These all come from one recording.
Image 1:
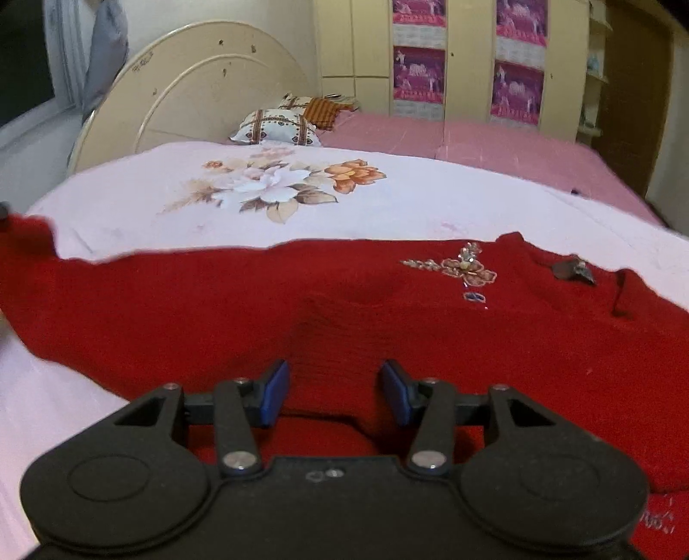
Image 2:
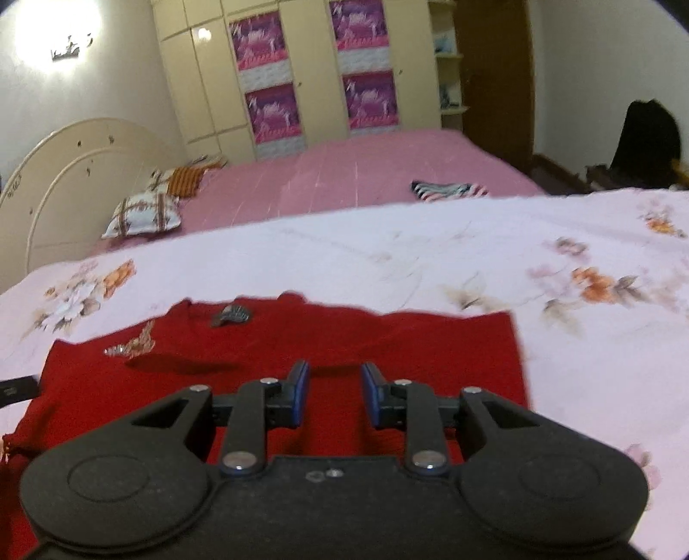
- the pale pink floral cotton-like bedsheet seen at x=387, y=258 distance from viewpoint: 32 cm
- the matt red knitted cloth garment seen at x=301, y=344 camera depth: 23 cm
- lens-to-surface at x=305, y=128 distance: 220 cm
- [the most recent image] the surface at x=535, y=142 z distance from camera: 251 cm
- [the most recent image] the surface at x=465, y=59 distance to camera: 206 cm
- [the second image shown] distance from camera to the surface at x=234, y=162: 234 cm
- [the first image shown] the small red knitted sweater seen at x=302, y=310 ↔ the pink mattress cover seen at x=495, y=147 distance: 137 cm
